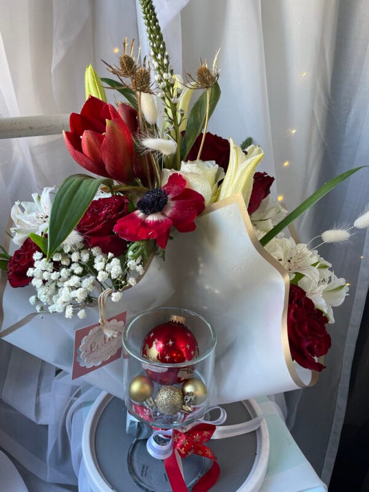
Is the red glass ornament located at [170, 351] farther from the camera than the point at [234, 409], or is it the other way around?

The point at [234, 409].

Quick one: depth of the paper gift tag located at [97, 345]?

Approx. 72 centimeters.

Give me the range from the camera to the glitter gold bauble located at [169, 400].

Approx. 74 centimeters.

How much farther from the camera is the point at [75, 32] than the point at [279, 361]?

Approx. 24 centimeters.

Where along the depth axis is the point at [130, 366], counting from the camera?

Approx. 73 centimeters.

How far is it from the paper gift tag located at [97, 345] over to the glitter gold bauble located at [169, 400]?

Approx. 10 centimeters.

